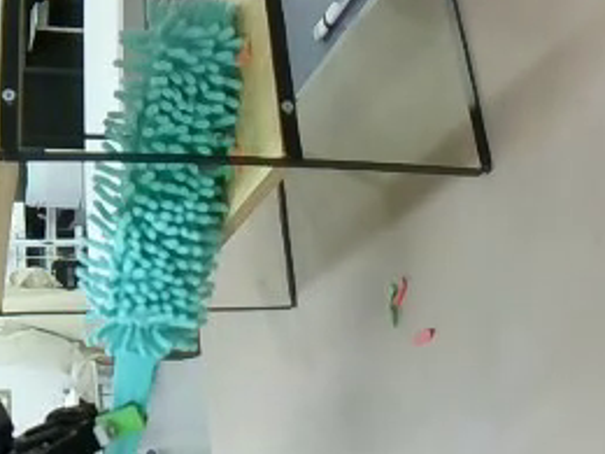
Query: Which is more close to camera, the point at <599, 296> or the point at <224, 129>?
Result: point at <599, 296>
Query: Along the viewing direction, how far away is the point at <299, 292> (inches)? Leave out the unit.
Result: 36.8
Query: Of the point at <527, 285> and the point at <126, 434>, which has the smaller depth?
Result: point at <527, 285>
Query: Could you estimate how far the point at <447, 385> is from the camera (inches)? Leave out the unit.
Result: 25.5
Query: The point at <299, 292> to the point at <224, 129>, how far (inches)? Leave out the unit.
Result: 13.6
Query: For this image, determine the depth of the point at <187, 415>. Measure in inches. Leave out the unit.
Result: 174.5
